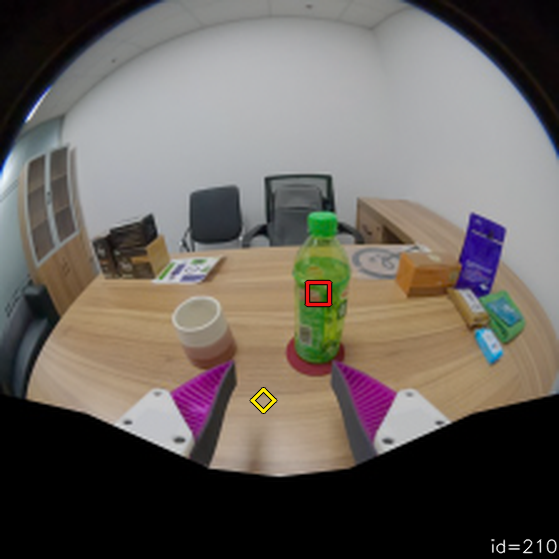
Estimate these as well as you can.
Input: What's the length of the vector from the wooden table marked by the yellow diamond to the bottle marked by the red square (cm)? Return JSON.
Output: {"answer_cm": 15.5}
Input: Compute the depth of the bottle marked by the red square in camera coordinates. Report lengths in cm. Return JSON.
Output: {"answer_cm": 22.8}
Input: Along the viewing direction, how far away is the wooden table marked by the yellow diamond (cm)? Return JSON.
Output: {"answer_cm": 24.8}
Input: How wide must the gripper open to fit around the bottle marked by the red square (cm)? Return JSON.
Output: {"answer_cm": 5.5}
